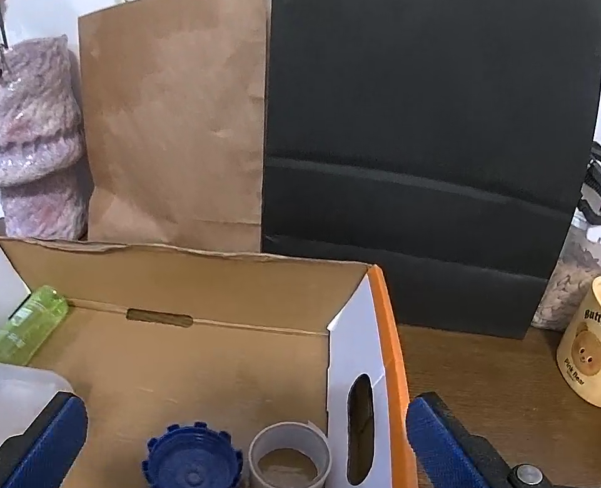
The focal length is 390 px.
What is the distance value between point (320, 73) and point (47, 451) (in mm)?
253

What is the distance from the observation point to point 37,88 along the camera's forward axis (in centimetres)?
28.1

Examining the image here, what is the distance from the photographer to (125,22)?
28.7cm

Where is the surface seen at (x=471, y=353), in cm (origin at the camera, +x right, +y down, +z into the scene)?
(14.5, 8.7, 28.9)

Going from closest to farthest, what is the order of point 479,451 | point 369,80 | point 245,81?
point 479,451, point 369,80, point 245,81

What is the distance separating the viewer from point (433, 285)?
29.9 centimetres

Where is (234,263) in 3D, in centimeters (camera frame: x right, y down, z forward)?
(-4.6, 1.3, 26.4)

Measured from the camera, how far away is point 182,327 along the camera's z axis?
0.937 feet

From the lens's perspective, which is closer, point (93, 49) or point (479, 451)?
point (479, 451)

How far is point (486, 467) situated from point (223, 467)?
0.147 metres

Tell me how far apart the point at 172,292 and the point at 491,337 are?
27.6 cm

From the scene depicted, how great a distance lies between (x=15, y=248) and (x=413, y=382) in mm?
343

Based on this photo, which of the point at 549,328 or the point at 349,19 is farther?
the point at 549,328

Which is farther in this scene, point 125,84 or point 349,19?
point 125,84

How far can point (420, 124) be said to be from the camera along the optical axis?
24.9 centimetres

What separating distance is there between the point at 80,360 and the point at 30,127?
22.8cm

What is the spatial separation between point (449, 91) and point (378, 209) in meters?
0.102

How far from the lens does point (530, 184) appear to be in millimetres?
250

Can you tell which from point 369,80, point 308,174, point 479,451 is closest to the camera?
point 479,451

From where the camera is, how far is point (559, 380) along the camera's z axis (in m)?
0.262

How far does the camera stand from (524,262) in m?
0.278

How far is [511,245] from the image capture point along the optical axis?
27.4cm

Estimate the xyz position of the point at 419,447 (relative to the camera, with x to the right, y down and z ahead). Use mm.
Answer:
(36, 58, 97)
